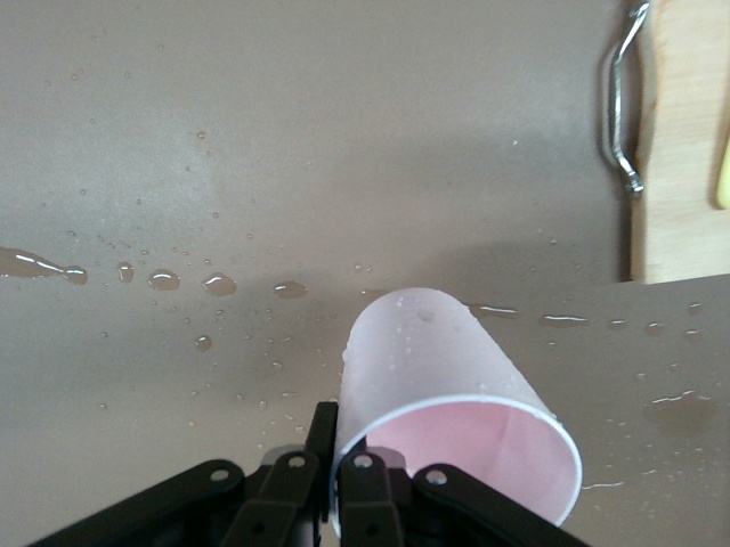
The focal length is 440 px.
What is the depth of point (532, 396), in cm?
12.9
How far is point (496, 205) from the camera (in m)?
0.29
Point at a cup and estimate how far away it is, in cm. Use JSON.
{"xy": [431, 392], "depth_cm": 12.2}
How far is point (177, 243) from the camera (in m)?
0.29
